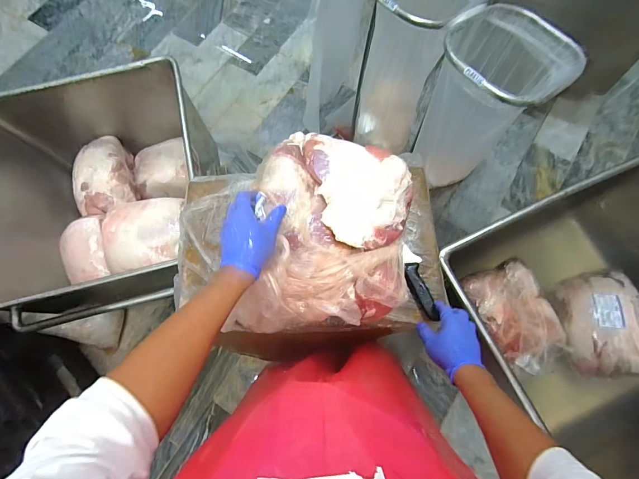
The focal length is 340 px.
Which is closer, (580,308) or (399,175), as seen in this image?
(399,175)

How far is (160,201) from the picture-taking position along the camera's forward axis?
3.346 ft

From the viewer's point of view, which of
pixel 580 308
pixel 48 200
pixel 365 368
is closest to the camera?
pixel 365 368

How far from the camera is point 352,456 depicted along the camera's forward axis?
0.246 metres

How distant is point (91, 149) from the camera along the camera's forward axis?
1.184 metres

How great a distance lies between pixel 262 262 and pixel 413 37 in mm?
801

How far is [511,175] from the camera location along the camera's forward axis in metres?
1.560

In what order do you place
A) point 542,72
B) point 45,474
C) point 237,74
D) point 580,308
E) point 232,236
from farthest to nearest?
point 237,74 → point 580,308 → point 542,72 → point 232,236 → point 45,474

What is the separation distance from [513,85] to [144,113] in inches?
47.99

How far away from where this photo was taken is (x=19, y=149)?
1.071 meters

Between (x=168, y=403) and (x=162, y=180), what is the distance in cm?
107.7

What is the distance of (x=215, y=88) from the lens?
68.25 inches

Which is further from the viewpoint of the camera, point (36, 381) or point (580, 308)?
point (36, 381)

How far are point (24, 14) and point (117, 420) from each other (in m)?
2.384

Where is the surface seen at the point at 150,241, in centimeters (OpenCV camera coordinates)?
(-49.4, 0.6, 99.2)

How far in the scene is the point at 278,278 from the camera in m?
0.532

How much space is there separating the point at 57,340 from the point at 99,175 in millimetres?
687

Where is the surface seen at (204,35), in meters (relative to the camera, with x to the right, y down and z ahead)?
(-0.608, -1.082, 1.798)

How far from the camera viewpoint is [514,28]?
0.915 meters

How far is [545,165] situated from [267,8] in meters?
1.631

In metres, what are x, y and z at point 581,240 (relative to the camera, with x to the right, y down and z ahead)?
(0.868, 0.003, 1.126)

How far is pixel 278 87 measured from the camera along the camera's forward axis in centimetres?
172.3

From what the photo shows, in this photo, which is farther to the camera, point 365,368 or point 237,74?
point 237,74
